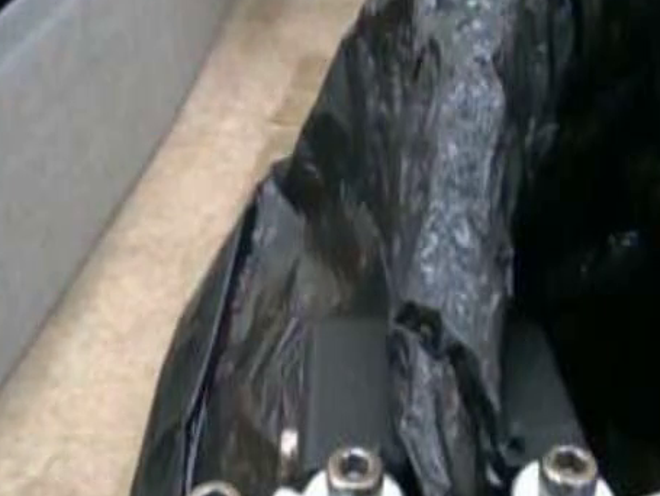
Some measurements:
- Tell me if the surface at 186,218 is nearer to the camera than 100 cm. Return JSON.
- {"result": true}
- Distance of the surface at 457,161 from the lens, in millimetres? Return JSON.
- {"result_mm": 116}
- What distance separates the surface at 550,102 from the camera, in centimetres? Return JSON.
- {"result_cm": 14}
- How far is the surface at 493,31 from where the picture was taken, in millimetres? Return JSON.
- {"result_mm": 127}
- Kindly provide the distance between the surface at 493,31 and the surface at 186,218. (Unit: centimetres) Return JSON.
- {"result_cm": 63}
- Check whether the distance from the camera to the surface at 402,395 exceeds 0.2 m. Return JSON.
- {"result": false}
